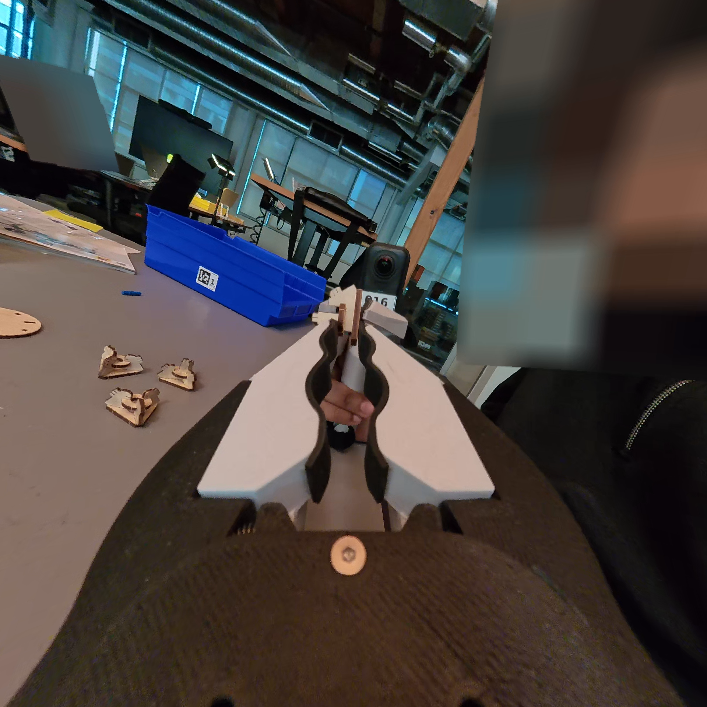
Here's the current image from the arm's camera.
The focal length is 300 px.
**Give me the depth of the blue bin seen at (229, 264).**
49.4 cm

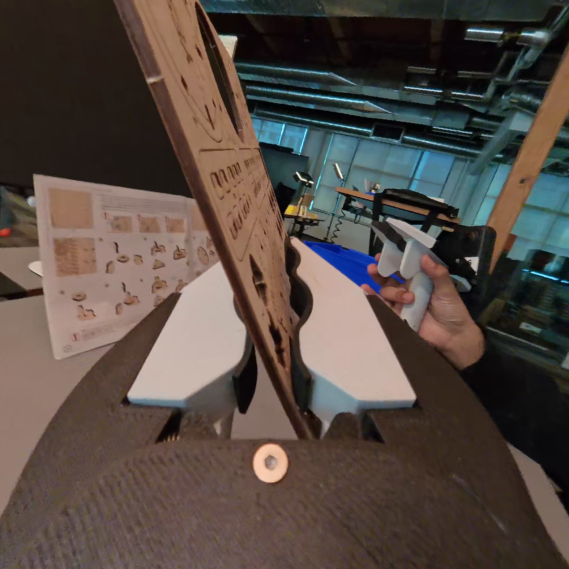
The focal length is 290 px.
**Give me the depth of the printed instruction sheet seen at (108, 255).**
30.6 cm

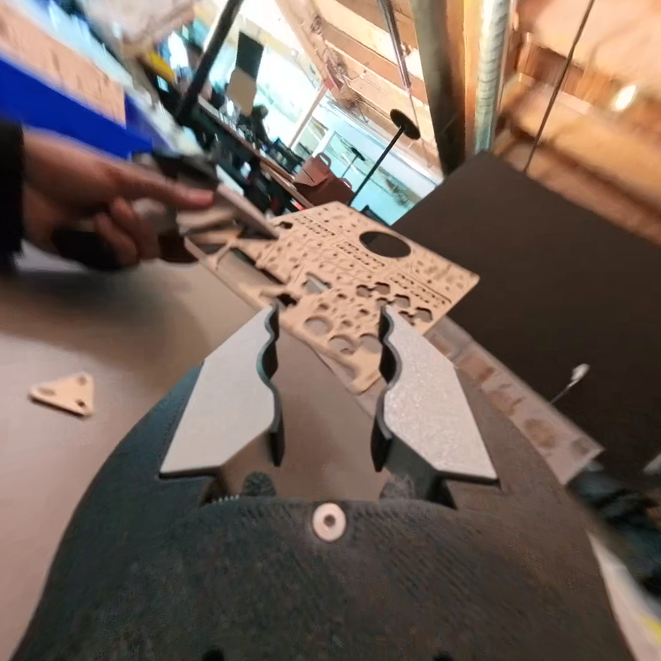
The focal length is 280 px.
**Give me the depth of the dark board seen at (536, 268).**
39.9 cm

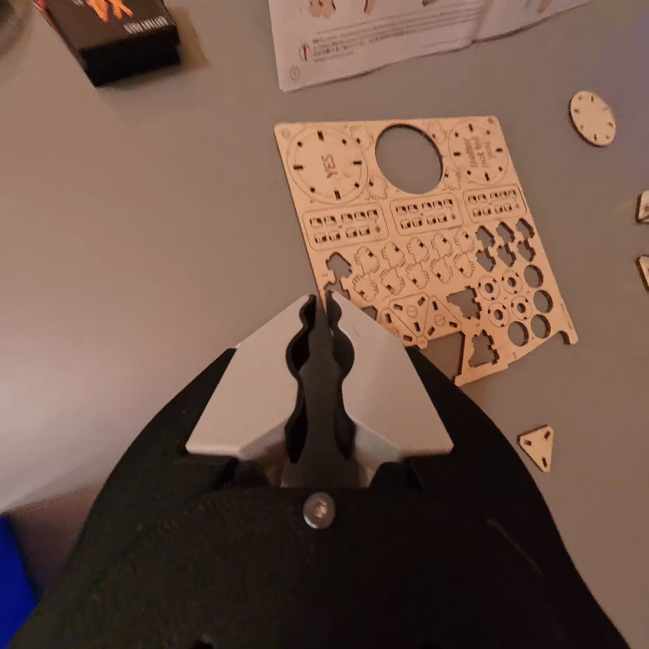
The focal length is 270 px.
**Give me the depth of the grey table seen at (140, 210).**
14.6 cm

